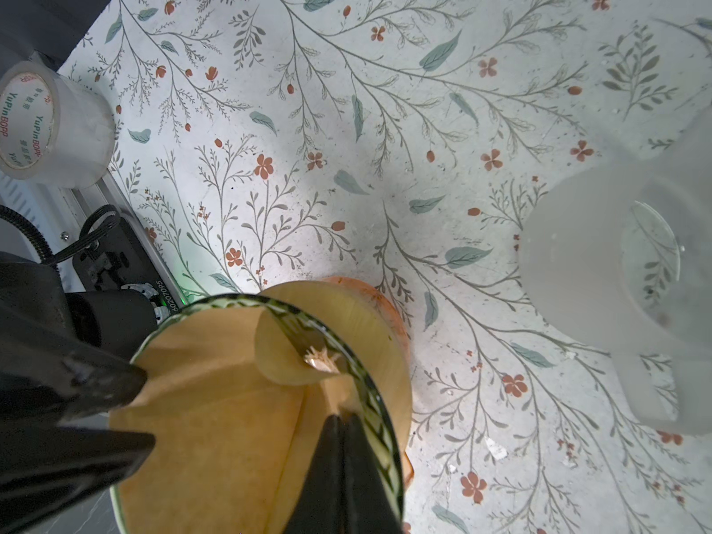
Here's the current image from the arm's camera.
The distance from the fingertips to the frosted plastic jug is 8.8 in.
